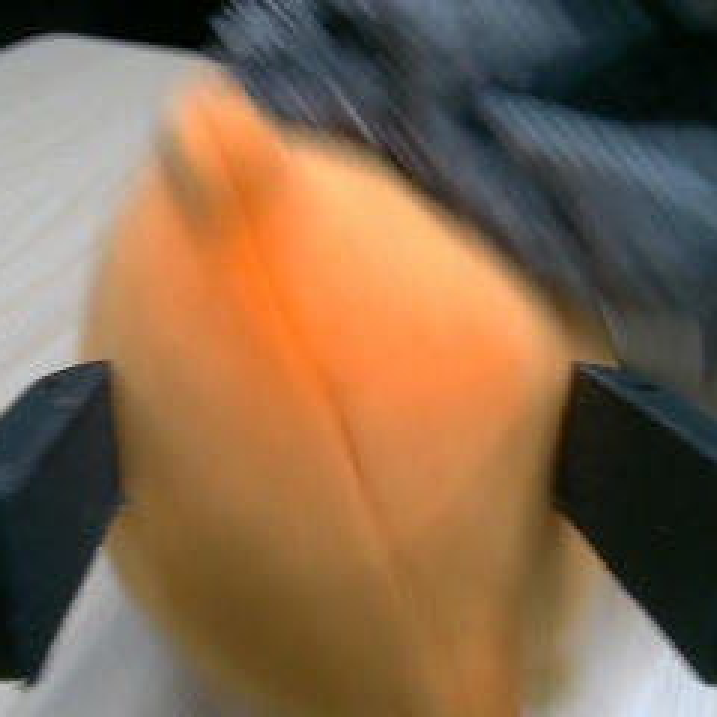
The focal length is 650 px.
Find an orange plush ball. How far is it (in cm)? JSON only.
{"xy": [321, 449], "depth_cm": 8.1}
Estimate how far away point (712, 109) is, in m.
0.13
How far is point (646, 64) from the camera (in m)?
0.12
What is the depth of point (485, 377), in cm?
8.5
